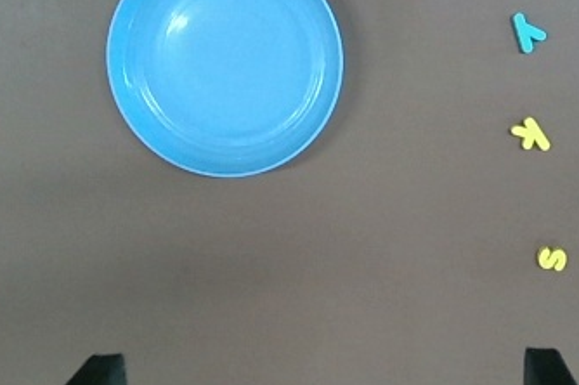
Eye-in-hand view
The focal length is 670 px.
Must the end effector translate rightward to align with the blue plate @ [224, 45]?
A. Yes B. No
B.
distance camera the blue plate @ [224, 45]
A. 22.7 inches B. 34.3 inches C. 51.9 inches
A.
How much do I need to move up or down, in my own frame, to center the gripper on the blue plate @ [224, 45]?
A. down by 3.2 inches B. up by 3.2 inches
B.
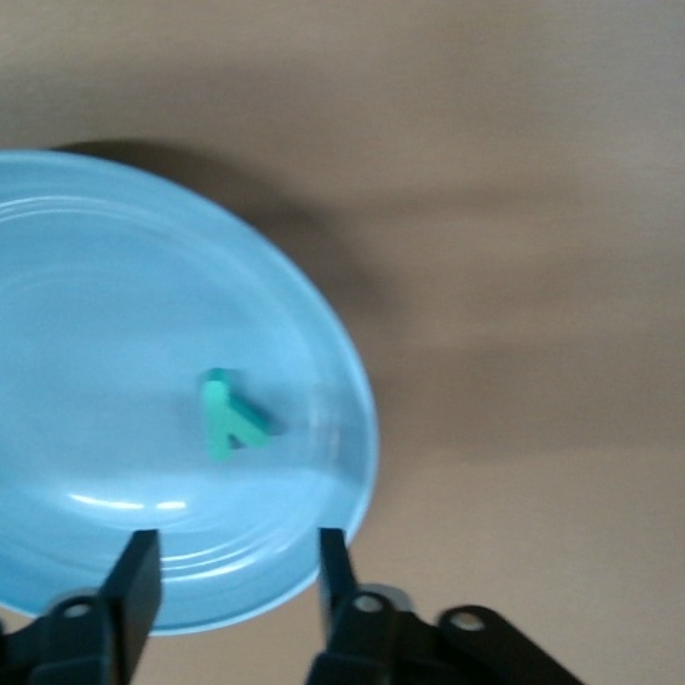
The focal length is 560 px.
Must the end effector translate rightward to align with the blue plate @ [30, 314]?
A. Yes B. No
B.
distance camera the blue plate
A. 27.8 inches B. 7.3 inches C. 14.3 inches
B.
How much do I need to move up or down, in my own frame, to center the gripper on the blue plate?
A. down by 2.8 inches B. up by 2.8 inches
B.
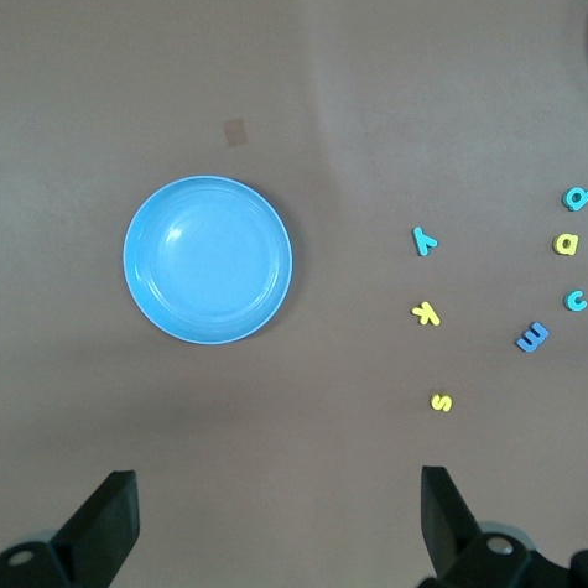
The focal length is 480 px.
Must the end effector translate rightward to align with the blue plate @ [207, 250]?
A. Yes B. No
B.
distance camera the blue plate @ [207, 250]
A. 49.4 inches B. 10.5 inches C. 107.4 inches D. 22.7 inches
D.
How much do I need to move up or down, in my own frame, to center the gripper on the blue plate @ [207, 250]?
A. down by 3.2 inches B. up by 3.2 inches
B.
